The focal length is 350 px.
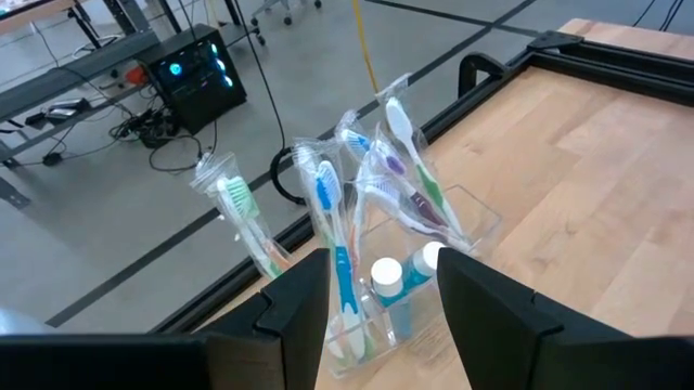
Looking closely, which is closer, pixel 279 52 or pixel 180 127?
pixel 180 127

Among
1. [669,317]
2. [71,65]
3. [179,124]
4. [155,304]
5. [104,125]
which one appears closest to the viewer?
[669,317]

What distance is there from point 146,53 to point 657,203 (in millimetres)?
2369

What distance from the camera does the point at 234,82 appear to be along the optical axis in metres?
2.253

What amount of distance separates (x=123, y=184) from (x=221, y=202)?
7.128 ft

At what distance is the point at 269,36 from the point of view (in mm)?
3006

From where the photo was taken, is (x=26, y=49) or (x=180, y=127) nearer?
(x=180, y=127)

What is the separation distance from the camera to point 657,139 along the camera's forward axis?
16.04 inches

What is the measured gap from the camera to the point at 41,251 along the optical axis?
5.757 ft

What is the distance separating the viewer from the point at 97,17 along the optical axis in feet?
7.811

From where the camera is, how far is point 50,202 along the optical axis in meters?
2.026

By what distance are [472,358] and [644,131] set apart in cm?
48.4

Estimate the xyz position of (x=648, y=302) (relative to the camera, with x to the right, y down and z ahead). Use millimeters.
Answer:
(252, 88, 293)

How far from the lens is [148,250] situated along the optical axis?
5.311 feet

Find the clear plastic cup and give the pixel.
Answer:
(466,211)

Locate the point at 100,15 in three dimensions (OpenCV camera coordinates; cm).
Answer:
(-170.4, -124.9, 237.0)

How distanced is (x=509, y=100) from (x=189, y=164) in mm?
1882

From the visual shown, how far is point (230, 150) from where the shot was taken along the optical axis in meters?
2.008
